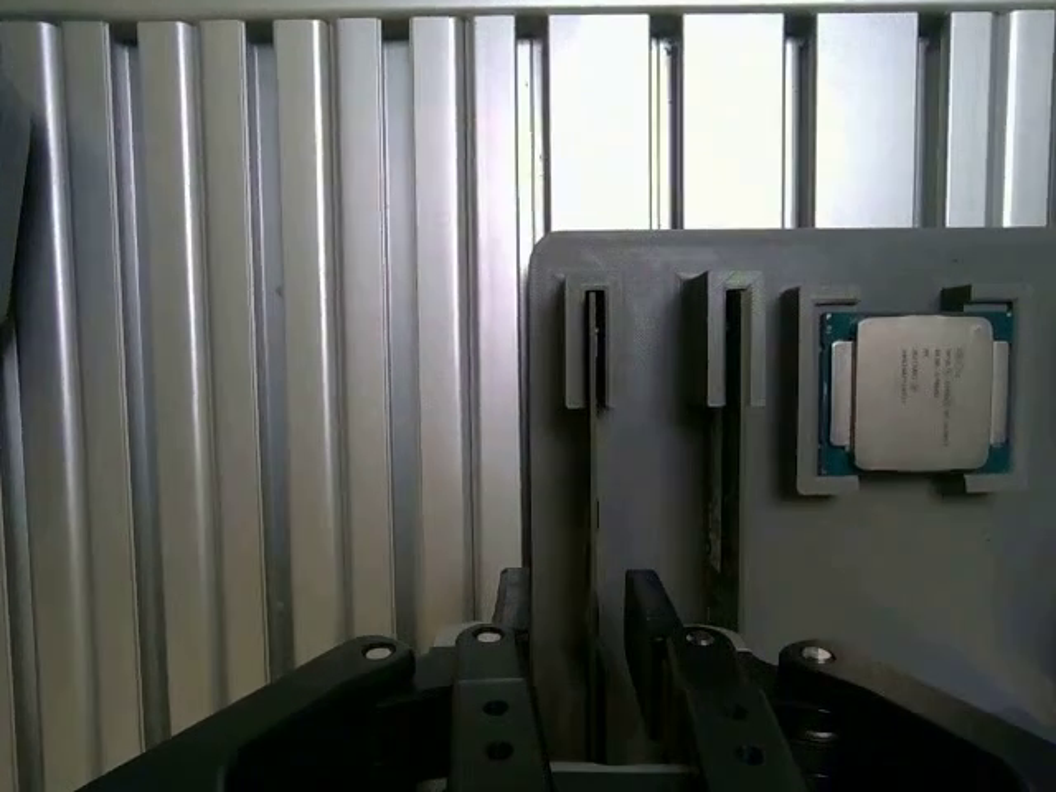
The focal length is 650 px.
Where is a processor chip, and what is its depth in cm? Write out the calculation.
Position in the image: (921, 367)
Endpoints: (923, 315), (923, 471)
Apparent span = 471 - 315 = 156 px
Physical span ≈ 4.2 cm
Distance from the camera = focal length × physical span / apparent span = 650 × 4.2 / 156 = 17.5 cm
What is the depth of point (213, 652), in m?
0.20
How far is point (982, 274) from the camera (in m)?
0.19
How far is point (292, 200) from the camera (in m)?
0.19
